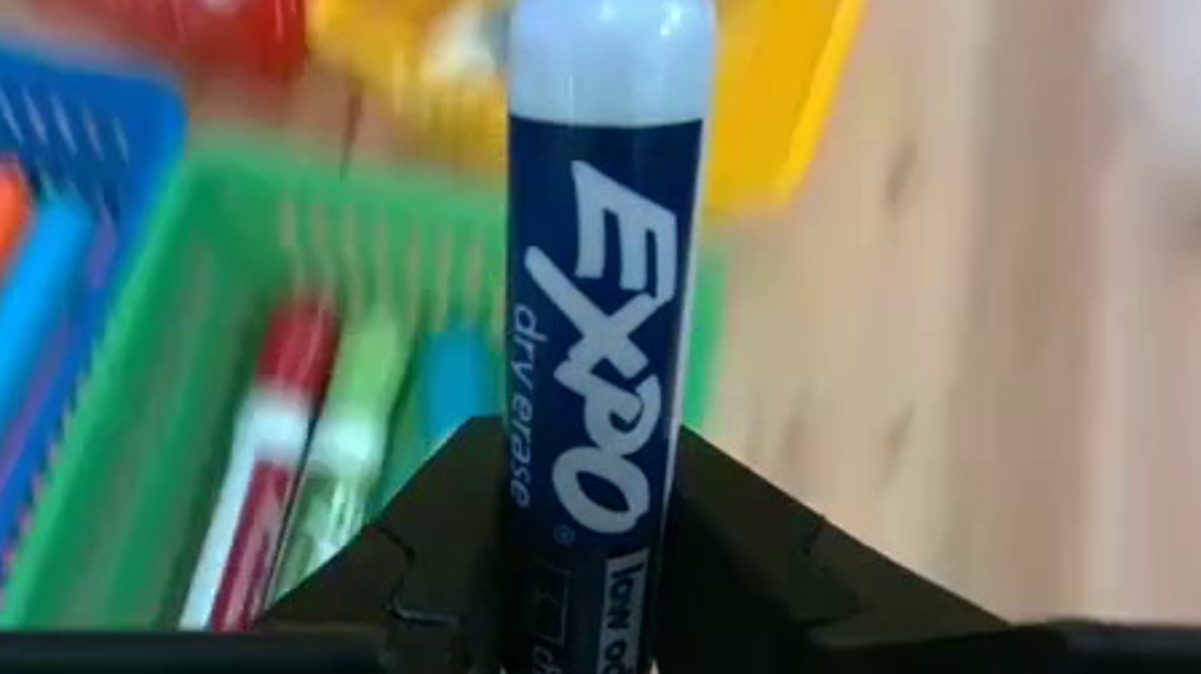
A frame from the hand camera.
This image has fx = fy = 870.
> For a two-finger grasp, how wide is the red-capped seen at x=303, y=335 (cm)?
1.6 cm
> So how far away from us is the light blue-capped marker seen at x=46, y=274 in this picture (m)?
0.204 m
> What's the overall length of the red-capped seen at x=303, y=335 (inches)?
0.9 in
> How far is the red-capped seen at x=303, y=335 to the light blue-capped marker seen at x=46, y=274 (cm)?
6.2 cm
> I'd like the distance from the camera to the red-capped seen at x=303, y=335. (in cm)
20.6 cm
